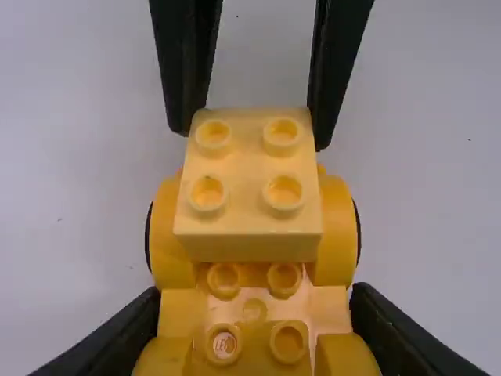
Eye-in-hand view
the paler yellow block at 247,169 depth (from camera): 8cm
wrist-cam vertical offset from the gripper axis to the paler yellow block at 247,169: up by 4cm
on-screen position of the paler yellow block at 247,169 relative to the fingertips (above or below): above
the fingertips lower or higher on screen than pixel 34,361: higher
